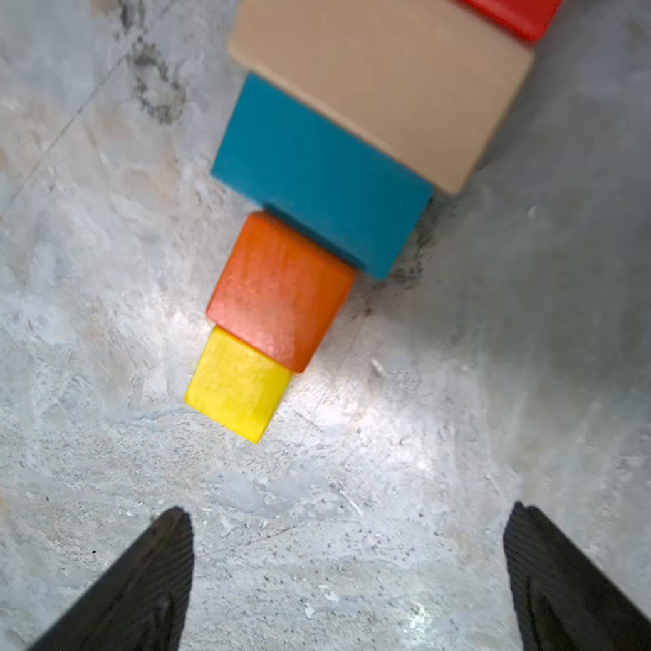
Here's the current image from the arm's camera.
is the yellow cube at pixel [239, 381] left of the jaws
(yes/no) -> Yes
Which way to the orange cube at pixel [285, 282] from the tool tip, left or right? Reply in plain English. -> Easy: left.
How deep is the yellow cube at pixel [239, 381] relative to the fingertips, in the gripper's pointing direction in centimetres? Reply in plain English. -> 3.9 cm along the approach axis.
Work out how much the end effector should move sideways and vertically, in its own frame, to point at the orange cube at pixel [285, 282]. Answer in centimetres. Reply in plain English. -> Go 1.6 cm left and 4.7 cm up.
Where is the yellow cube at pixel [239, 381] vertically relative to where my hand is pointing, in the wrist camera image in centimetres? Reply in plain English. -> Shift 1.9 cm up to line up.
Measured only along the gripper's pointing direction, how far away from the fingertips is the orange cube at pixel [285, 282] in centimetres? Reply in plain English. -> 3.9 cm ahead.
